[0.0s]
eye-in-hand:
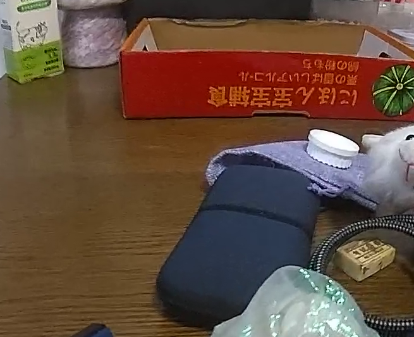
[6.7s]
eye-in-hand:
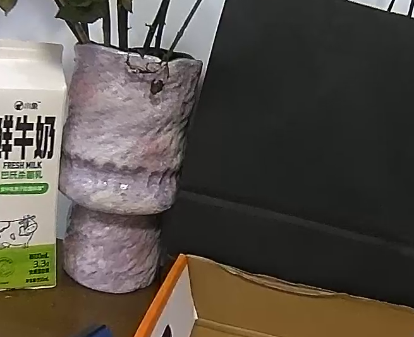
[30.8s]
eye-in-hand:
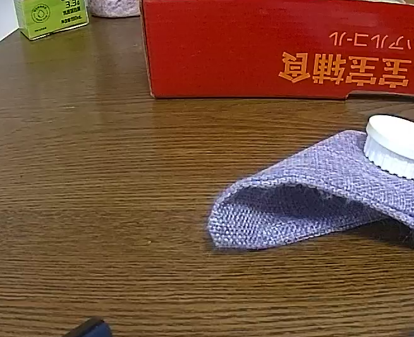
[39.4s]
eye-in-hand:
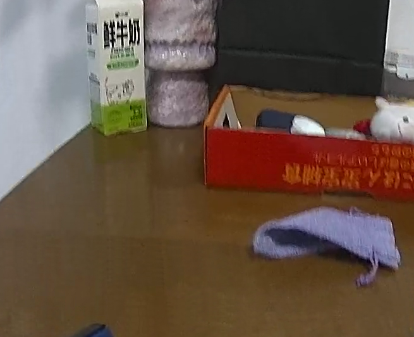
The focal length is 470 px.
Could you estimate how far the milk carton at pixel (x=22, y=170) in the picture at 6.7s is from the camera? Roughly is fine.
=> I'd estimate 0.40 m.
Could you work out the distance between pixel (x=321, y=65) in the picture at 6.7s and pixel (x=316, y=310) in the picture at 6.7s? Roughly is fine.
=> Roughly 0.22 m in a straight line.
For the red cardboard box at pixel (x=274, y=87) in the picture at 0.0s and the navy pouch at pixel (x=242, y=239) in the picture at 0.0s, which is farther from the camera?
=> The red cardboard box, it's more distant.
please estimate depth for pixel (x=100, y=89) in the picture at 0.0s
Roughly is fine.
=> Somewhere near 0.59 m.
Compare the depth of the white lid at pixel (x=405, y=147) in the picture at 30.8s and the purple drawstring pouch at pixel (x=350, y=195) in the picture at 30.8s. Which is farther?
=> It would be the white lid.
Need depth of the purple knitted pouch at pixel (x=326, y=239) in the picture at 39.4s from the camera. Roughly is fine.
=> That's 0.40 m.
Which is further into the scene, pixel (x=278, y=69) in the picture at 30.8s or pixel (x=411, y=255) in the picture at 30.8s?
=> Looks like pixel (x=278, y=69) in the picture at 30.8s.
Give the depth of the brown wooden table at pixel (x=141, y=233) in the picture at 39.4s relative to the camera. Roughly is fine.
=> About 0.44 m.
